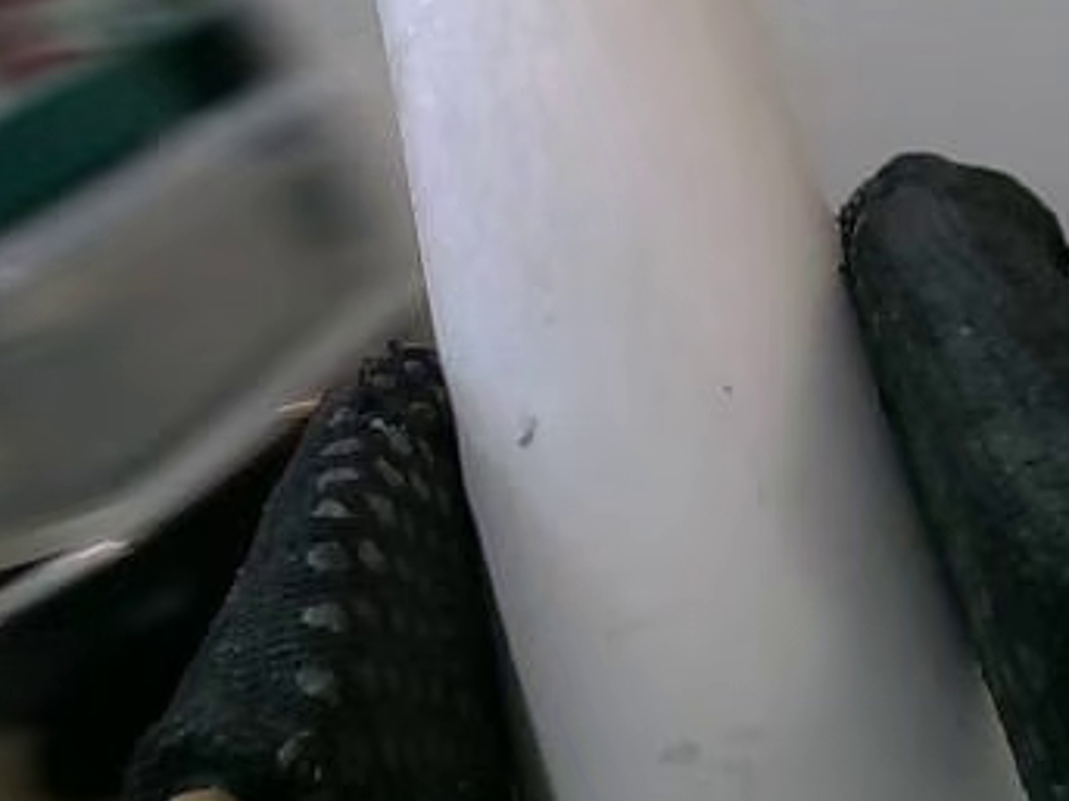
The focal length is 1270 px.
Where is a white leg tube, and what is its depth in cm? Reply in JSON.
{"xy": [755, 702], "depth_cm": 7.5}
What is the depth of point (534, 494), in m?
0.08
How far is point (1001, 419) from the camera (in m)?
0.07
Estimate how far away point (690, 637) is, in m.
0.08
